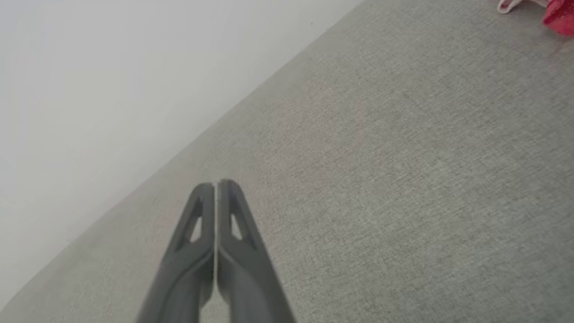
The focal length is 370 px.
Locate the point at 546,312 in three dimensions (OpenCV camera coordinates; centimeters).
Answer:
(9.7, 5.7, 16.3)

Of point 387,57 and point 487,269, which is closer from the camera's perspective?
point 487,269

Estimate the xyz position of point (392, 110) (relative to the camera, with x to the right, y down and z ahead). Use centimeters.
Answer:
(6.9, -3.5, 26.5)

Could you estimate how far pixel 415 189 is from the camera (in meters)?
0.221

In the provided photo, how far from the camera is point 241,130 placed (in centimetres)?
39.3

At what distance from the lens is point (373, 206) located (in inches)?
9.09

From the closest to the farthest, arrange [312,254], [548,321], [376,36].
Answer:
[548,321]
[312,254]
[376,36]

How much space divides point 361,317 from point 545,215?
0.306 ft

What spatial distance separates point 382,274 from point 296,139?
137mm

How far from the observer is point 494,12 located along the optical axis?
0.853 feet

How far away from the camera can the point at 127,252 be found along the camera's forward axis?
15.43 inches

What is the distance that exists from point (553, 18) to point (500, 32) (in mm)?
37

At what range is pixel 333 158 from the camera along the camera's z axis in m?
0.273

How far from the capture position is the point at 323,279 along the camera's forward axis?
225 mm

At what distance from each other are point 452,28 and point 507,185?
0.134 m

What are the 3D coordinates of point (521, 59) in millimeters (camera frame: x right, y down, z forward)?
(127, -57, 225)

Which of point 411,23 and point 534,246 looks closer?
point 534,246

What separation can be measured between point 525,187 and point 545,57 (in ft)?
0.256

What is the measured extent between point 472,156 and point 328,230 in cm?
8.7

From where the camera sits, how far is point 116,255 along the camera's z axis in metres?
0.407

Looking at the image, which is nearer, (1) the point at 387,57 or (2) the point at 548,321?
(2) the point at 548,321

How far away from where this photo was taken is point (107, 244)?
44.2 centimetres

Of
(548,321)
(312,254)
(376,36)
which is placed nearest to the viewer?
(548,321)
